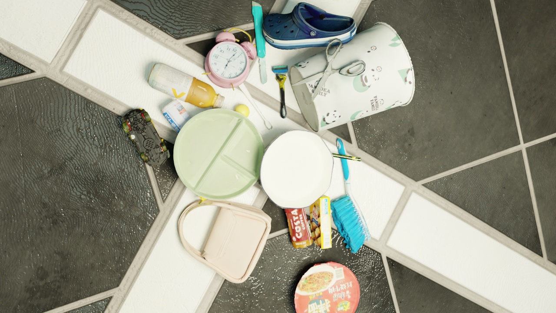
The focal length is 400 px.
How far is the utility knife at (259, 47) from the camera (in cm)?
107.2
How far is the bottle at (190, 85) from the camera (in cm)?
100.7
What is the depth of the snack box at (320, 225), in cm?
110.0
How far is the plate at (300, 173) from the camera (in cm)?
102.7
